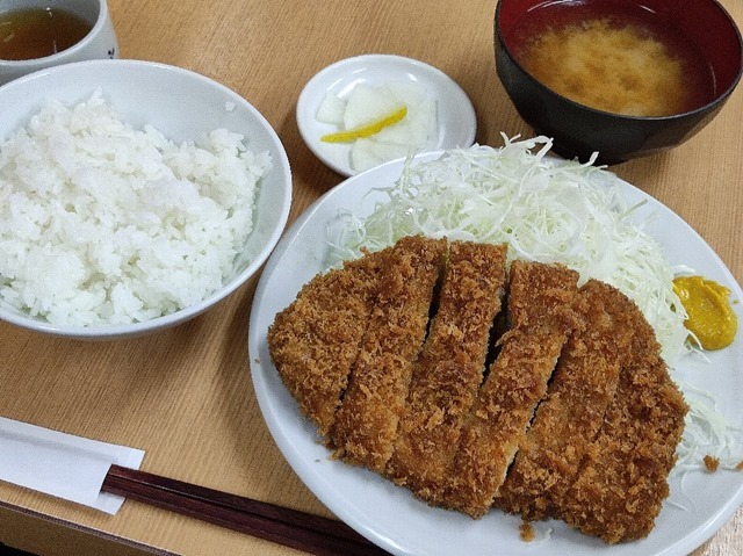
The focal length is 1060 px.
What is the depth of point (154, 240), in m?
0.457
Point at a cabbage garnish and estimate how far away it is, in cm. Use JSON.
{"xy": [529, 223], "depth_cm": 50.1}
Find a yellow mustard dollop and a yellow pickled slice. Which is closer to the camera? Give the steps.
Yellow mustard dollop: pixel (707, 311), depth ≈ 48.7 cm
Yellow pickled slice: pixel (367, 128), depth ≈ 55.7 cm
Compare the depths: 48.7 < 55.7
Answer: yellow mustard dollop
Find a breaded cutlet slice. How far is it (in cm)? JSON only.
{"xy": [448, 367], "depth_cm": 43.9}
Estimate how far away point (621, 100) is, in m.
0.541
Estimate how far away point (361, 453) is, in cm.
42.7
